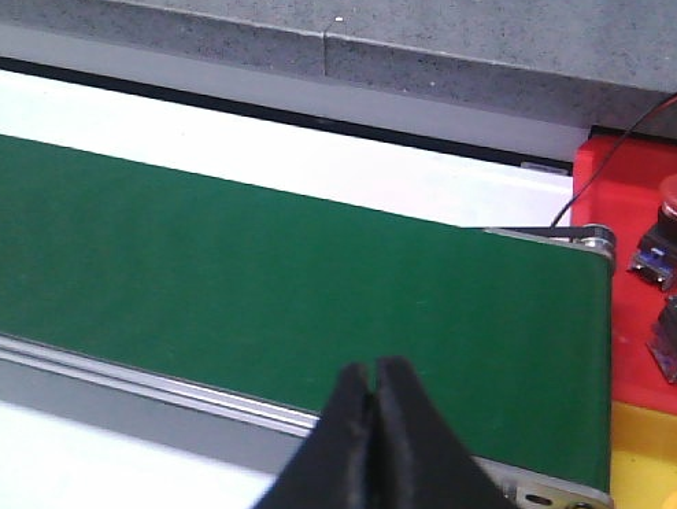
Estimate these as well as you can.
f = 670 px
**How far off is the yellow tray @ (647, 465) from whoever took this picture?**
0.374 m

**Say the depth of the red tray @ (620, 177).**
0.542 m

**Quick one: depth of the point at (218, 128)?**
0.603 m

**Between the point at (404, 211) and the point at (244, 221), which is nearer the lens?**
the point at (244, 221)

**How far does the camera sit from the point at (247, 227)?**
0.411 m

**Work out how far the point at (106, 443) is from the camera's viewpoint.**
0.391 m

**Is distance camera to the point at (670, 210) smaller than 0.67 m? (Y/N)**
Y

**Work out how far the point at (576, 324) is from the camera's viewpoint.**
0.357 m

